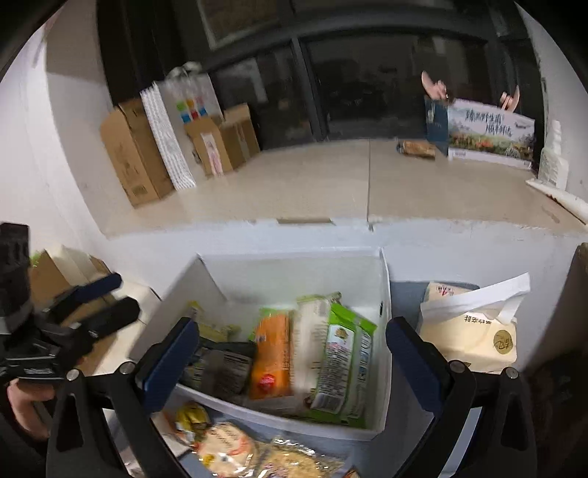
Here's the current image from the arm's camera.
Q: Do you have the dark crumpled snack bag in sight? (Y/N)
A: Y.
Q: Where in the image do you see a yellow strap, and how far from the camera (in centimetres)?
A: Not visible.
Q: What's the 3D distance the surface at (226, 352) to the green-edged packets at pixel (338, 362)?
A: 13.7 cm.
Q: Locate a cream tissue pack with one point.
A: (474, 331)
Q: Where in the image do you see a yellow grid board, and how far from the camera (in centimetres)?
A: Can't see any yellow grid board.
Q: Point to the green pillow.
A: Not found.
